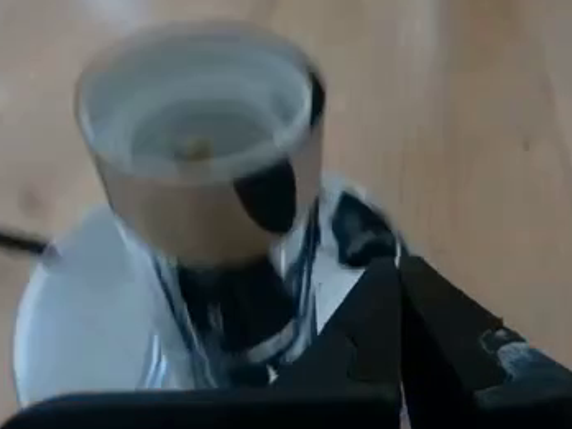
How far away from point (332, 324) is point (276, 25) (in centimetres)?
20.7

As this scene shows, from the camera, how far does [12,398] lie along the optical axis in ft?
0.465

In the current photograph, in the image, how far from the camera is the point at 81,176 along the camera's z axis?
19.1cm

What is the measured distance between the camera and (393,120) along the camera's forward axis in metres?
0.206

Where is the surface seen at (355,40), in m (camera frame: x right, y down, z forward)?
(0.033, -0.082, 0.244)

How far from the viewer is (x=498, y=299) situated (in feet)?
0.498

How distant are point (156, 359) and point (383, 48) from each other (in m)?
0.169

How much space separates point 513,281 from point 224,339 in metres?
0.090

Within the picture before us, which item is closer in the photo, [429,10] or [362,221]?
[362,221]

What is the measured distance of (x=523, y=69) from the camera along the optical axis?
0.742ft

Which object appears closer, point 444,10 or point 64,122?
point 64,122

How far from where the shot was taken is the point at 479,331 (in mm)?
72

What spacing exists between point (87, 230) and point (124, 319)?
37mm

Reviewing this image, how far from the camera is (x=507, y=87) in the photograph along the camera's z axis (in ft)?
0.713

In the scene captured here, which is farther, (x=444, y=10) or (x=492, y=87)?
(x=444, y=10)

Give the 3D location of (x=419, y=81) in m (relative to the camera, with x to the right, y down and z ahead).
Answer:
(0.058, -0.057, 0.222)

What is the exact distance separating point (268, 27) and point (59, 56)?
0.092 m

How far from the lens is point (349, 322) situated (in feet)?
0.248

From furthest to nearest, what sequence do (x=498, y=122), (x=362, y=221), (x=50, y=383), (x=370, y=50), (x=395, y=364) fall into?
(x=370, y=50) > (x=498, y=122) > (x=362, y=221) > (x=50, y=383) > (x=395, y=364)

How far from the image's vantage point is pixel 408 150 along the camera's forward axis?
195 millimetres

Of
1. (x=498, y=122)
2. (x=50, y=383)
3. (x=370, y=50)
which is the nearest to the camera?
(x=50, y=383)

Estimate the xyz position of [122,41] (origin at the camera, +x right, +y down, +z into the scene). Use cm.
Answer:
(-6.8, -7.3, 23.0)
